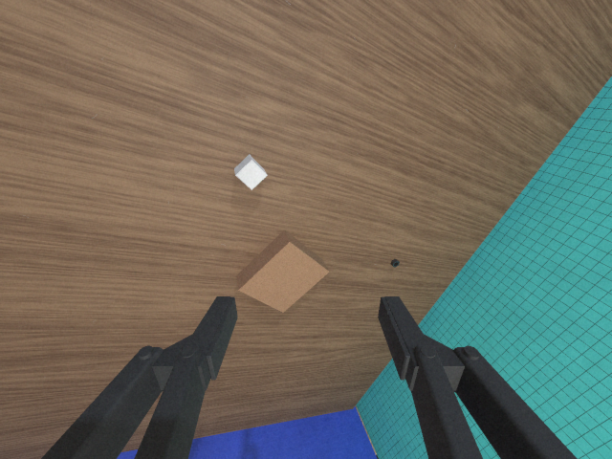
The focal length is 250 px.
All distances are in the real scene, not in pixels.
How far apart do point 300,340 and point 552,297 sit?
0.440 m

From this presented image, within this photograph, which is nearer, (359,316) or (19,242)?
(19,242)

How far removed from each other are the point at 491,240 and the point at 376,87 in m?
0.424

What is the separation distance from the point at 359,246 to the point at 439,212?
0.488ft

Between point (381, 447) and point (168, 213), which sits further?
point (381, 447)

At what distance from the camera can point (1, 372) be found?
320 mm

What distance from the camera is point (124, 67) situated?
206 mm

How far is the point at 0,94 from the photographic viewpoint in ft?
0.633

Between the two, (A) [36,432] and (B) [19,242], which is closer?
(B) [19,242]

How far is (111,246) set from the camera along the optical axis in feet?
0.915

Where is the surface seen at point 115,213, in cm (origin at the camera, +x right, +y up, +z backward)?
(-20.2, 1.7, -26.3)

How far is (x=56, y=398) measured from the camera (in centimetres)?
37.1

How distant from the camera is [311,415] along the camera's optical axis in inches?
26.63

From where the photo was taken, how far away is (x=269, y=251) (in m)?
0.331

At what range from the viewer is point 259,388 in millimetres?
527

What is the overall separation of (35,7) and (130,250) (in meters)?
0.214

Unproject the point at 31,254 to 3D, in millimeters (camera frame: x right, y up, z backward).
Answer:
(-287, -26, -259)
